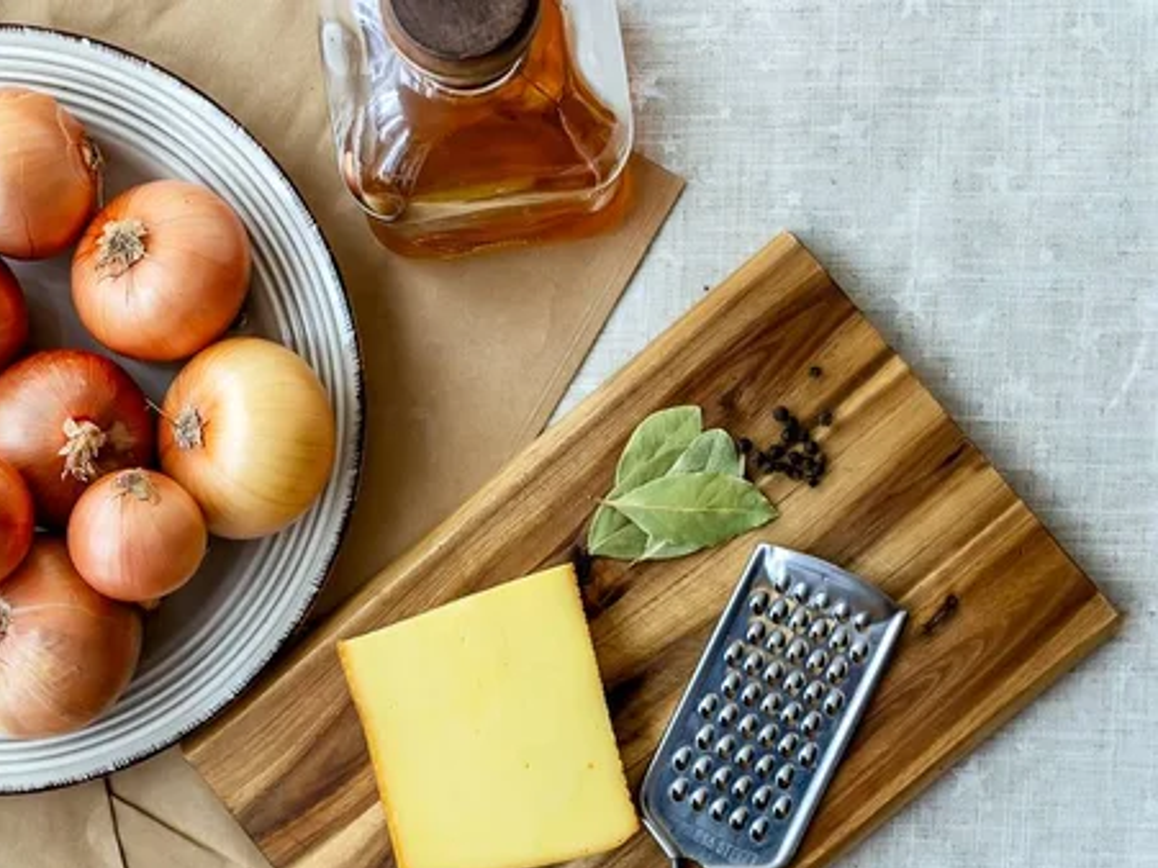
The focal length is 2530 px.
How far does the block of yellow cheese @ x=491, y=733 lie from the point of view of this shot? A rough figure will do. The camera is 0.94 m from the block of yellow cheese @ x=491, y=733.
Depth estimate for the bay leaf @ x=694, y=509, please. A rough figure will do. Somewhere near 0.95 m.
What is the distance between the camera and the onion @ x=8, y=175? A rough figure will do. Its depth is about 0.90 m.
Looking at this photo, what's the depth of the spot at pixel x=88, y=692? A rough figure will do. Maybe 0.91 m.
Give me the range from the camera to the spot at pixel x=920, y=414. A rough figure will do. It's 0.95 m away.
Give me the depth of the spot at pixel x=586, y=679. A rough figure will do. The spot at pixel x=586, y=679 sits about 0.94 m away.
